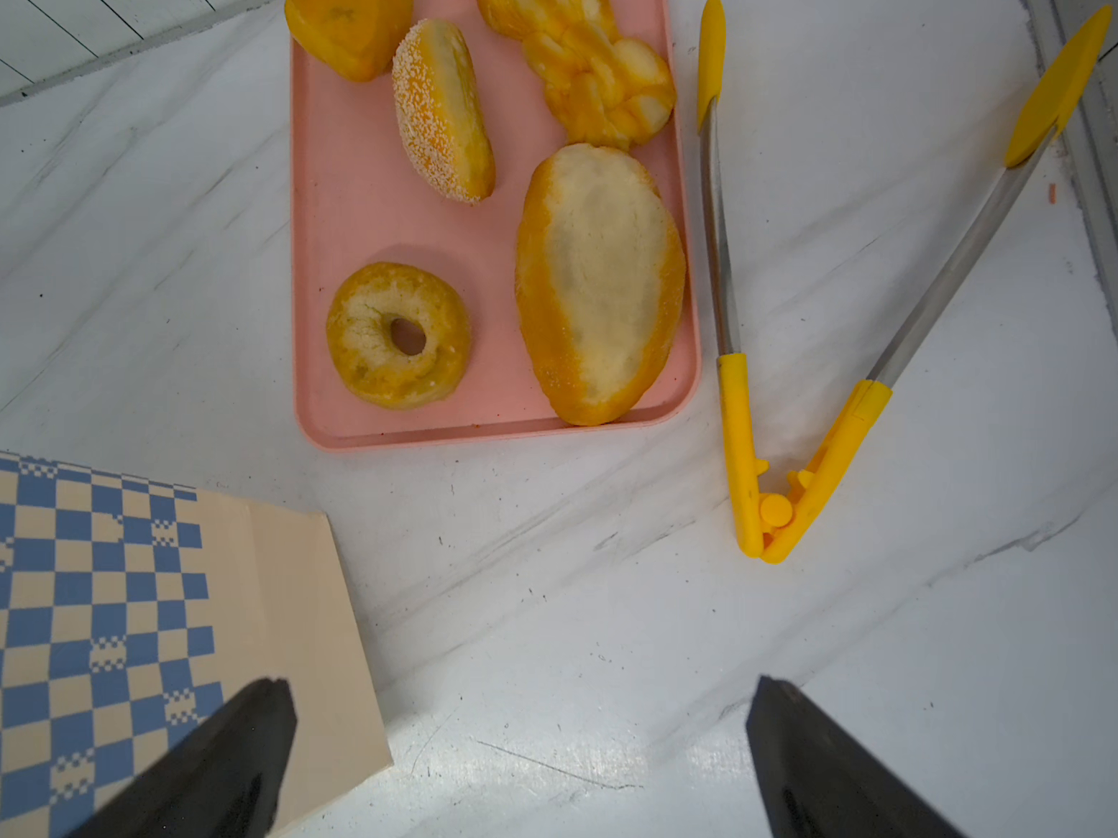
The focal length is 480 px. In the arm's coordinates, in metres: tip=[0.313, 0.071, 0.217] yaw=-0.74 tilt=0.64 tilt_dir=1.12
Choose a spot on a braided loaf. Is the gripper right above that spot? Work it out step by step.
Braided loaf: pixel (608, 82)
Spot straight below the gripper: (592, 573)
Error right in the image ≈ 0.016 m
Error up in the image ≈ 0.273 m
Image right, in the arm's axes = (cos(yaw), sin(yaw)) = (cos(-0.74), sin(-0.74)) = (0.738, -0.674)
Image up, in the arm's axes = (-sin(yaw), cos(yaw)) = (0.674, 0.738)
Move = error right · image right + error up · image up = 0.016 · (0.738, -0.674) + 0.273 · (0.674, 0.738) = (0.196, 0.191) m
New position = tip + move = (0.313, 0.071) + (0.196, 0.191) = (0.509, 0.262) m
Distance to move = √(0.196² + 0.191²) = 0.274 m
Lined up (within 0.02 m)? 0.274 ≥ 0.02, so no
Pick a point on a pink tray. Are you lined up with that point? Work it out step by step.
Pink tray: pixel (369, 213)
Spot straight below the gripper: (592, 573)
Error right in the image ≈ -0.155 m
Error up in the image ≈ 0.229 m
Image right, in the arm's axes = (cos(yaw), sin(yaw)) = (cos(-0.74), sin(-0.74)) = (0.738, -0.674)
Image up, in the arm's axes = (-sin(yaw), cos(yaw)) = (0.674, 0.738)
Move = error right · image right + error up · image up = -0.155 · (0.738, -0.674) + 0.229 · (0.674, 0.738) = (0.040, 0.273) m
New position = tip + move = (0.313, 0.071) + (0.040, 0.273) = (0.353, 0.344) m
Distance to move = √(0.040² + 0.273²) = 0.276 m
Lined up (within 0.02 m)? 0.276 ≥ 0.02, so no
